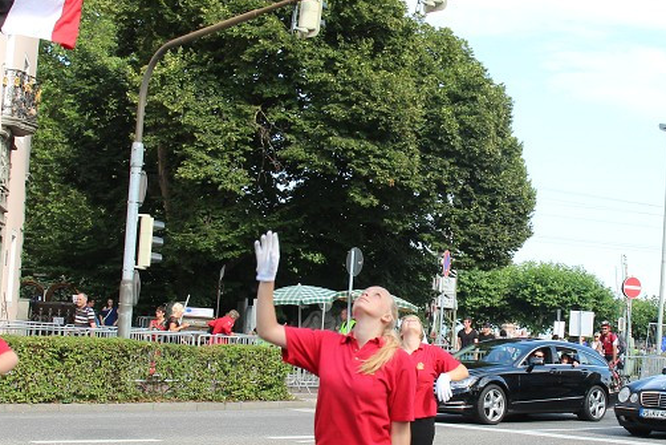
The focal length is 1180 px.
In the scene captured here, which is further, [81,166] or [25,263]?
[25,263]

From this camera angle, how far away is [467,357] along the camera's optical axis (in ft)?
71.4

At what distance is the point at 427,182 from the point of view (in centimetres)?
3448

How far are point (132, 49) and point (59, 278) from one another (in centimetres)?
1082

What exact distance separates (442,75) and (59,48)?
15.0 m

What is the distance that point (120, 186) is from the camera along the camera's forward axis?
3632 cm

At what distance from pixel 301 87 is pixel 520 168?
26.2m

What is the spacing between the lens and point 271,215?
109 ft

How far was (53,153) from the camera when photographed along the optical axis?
45574 mm

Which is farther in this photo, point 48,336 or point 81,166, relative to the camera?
point 81,166

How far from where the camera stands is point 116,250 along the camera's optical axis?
3769cm

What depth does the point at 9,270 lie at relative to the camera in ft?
112

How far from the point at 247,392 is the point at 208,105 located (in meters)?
11.5

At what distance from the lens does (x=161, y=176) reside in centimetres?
3474

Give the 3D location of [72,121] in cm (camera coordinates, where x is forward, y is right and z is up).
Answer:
(3991, -850, 329)

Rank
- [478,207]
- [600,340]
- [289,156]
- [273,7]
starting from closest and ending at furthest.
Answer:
[273,7] → [289,156] → [600,340] → [478,207]

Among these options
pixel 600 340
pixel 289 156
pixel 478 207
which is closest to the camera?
pixel 289 156

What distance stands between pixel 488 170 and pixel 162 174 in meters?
21.5

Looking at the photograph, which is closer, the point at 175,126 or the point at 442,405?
the point at 442,405

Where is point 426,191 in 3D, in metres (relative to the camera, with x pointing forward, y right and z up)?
(34.29, 2.74, 0.89)

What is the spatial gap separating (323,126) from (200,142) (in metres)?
3.23

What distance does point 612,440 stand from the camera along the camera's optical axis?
703 inches

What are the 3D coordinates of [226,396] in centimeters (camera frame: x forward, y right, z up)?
(2213, -198, -325)
